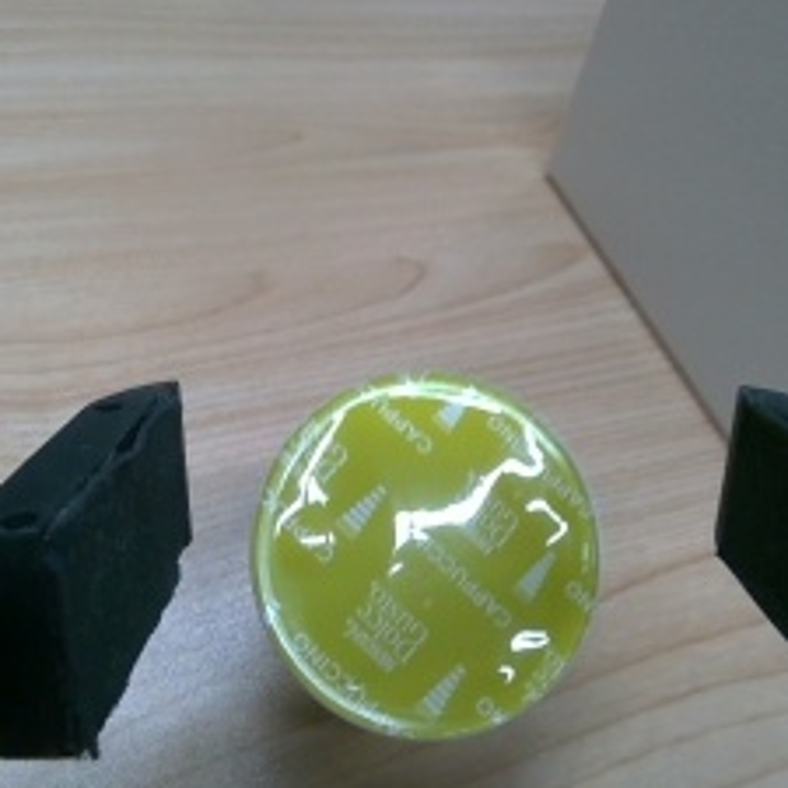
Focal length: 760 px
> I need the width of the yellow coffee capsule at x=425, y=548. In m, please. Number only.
0.048
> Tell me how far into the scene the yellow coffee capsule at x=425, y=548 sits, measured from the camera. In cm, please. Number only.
10.5
